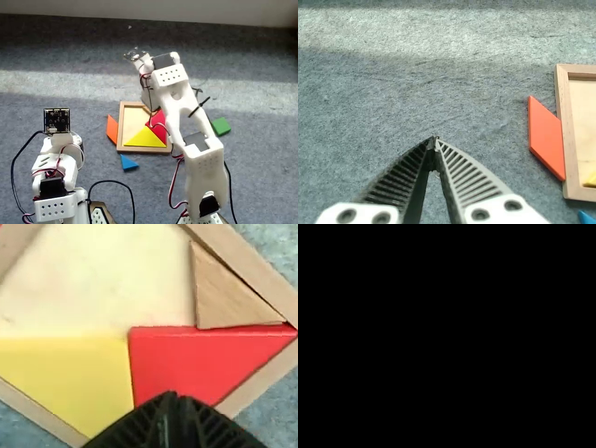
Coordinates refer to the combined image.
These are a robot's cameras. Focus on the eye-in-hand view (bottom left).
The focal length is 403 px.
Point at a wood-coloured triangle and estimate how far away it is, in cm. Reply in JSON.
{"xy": [226, 297], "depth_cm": 15.5}
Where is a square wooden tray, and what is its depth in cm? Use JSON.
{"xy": [12, 238], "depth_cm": 14.3}
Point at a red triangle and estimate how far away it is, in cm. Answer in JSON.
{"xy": [201, 358], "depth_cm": 16.3}
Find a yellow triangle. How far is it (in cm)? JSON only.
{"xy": [57, 377], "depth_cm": 16.8}
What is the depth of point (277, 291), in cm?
15.0
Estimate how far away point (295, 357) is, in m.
0.163
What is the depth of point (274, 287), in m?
0.150
